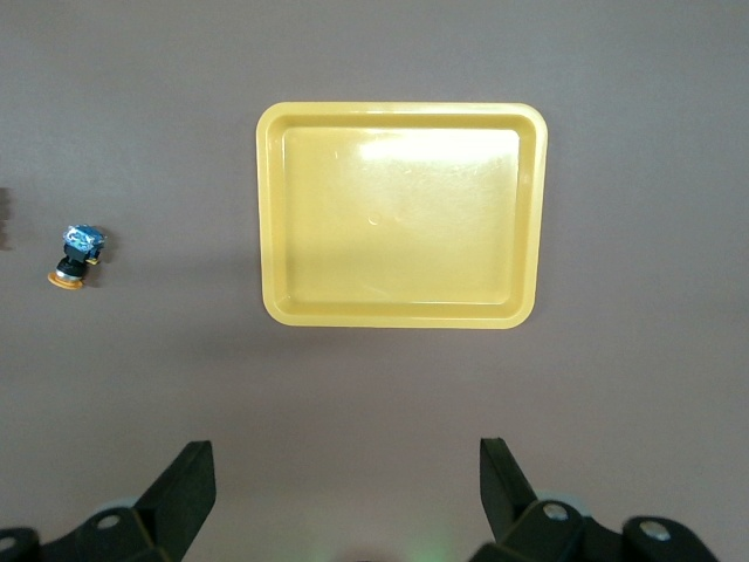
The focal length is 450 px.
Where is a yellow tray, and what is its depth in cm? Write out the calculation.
Location: (402, 207)
Edge pixels: (260, 213), (540, 215)
Size in the image = sqrt((540 - 260)^2 + (215 - 213)^2) = 280 px
Real size ≈ 32.8 cm
Distance from the camera = focal length * real size / size in the image = 450 * 32.8 / 280 = 52.7 cm
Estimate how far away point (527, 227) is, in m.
0.533
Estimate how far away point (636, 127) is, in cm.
52.4
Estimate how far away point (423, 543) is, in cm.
64.4
